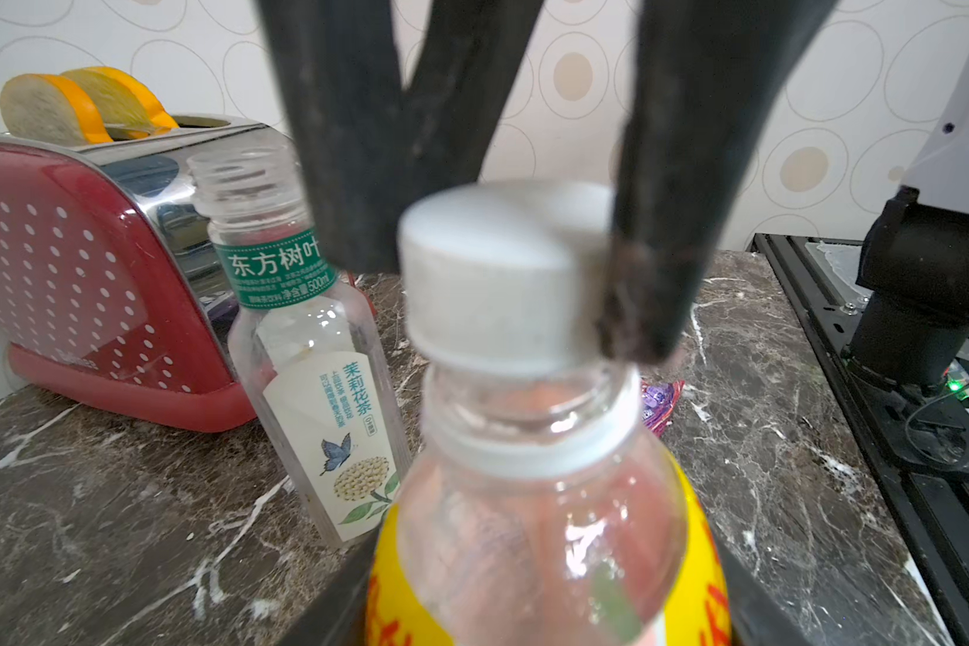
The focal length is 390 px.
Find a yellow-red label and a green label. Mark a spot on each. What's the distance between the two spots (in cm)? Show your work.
Yellow-red label: at (686, 634), depth: about 5.8 cm
Green label: at (280, 272), depth: about 16.2 cm
Offset in the image plane: about 14.2 cm
Depth offset = 16.2 - 5.8 = 10.4 cm
Total distance = sqrt(offset in the image plane^2 + depth offset^2) = sqrt(14.2^2 + 10.4^2) = 17.6 cm
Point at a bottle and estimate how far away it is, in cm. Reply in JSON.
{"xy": [303, 341], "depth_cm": 17.3}
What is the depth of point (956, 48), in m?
0.479
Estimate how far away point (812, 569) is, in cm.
22.1
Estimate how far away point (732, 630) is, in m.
0.066
